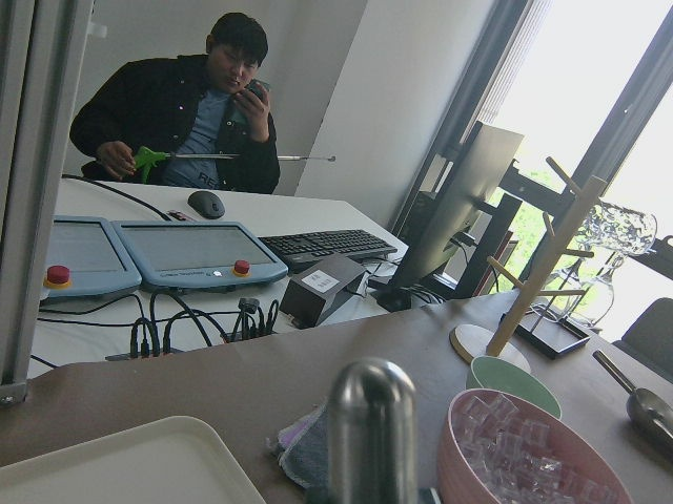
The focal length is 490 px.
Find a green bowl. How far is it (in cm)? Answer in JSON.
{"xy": [489, 372], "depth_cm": 71.7}
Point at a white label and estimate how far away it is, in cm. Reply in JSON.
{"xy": [319, 278], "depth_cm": 95.1}
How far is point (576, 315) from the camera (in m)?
1.088
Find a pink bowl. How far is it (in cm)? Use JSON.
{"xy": [461, 487], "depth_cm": 43.1}
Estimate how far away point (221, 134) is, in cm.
168.2
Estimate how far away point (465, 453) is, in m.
0.503
